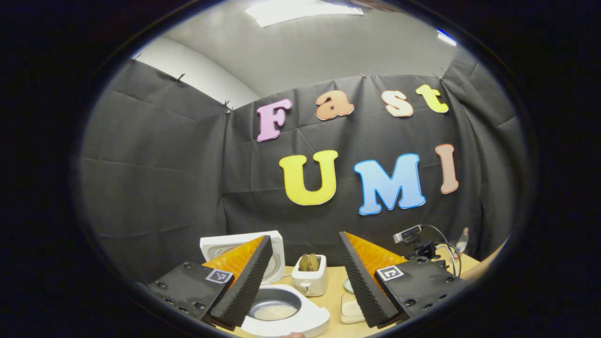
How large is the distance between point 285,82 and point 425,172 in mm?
2625

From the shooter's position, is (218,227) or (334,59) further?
(334,59)

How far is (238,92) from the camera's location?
1.98 metres

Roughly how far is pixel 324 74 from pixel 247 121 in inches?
72.78

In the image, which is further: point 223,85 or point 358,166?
point 223,85

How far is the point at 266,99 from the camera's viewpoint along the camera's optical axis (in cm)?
110.5

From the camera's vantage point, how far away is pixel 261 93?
2526mm

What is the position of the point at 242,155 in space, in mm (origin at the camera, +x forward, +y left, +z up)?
(1035, 436, 121)

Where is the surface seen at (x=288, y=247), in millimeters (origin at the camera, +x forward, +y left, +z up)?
(818, 78, -553)

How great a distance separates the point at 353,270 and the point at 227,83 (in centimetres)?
257.7

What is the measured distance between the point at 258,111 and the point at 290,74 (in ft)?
5.28

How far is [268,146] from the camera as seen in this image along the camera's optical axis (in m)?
0.99

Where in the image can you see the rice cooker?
(286, 310)

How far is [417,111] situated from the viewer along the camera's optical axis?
663 mm

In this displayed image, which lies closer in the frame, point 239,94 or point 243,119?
point 243,119

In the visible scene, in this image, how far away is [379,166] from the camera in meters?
0.72

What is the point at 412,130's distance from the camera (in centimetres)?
66.9

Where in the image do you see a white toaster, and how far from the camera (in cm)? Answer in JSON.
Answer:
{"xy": [310, 274], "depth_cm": 45.5}

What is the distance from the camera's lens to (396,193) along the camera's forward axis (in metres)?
0.65
